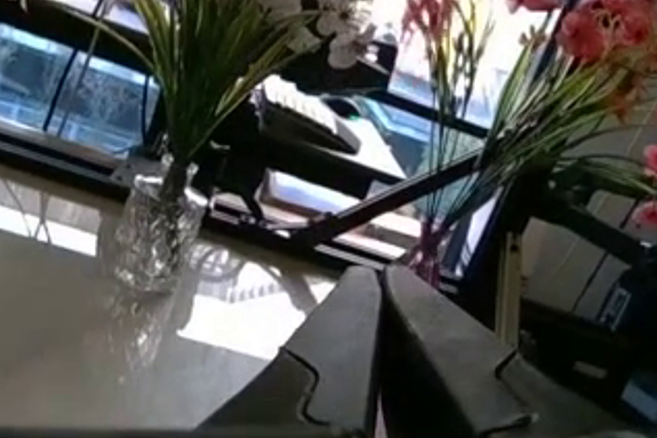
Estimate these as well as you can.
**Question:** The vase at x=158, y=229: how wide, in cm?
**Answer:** 6.3 cm

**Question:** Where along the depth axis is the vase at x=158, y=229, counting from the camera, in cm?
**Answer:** 56.0 cm

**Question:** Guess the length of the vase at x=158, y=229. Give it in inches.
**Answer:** 4.4 in

